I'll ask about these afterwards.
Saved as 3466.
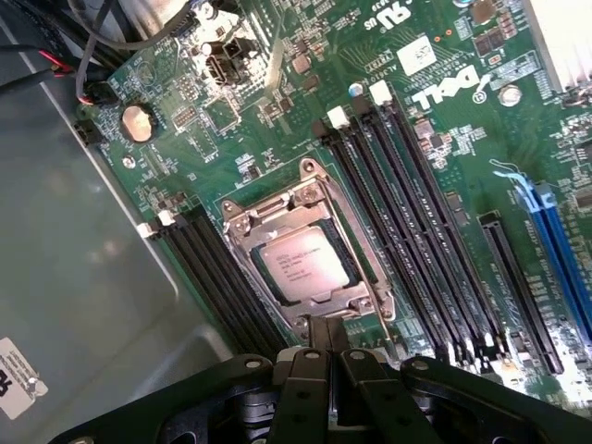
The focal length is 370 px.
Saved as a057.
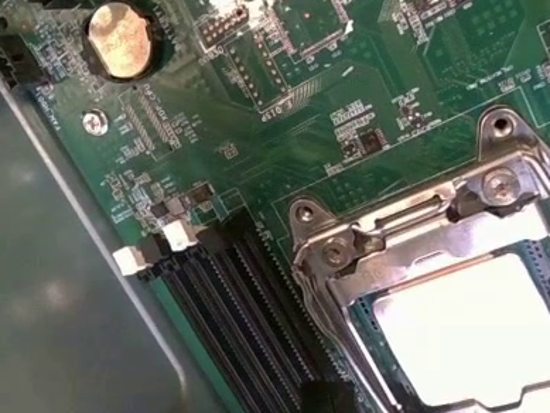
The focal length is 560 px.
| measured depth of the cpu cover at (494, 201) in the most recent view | 133 millimetres |
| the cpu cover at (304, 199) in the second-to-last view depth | 188 millimetres |
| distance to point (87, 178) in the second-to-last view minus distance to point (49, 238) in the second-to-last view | 31 millimetres |
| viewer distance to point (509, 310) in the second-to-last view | 183 millimetres |
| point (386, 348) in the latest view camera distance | 159 millimetres |
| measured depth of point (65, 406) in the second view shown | 145 millimetres |
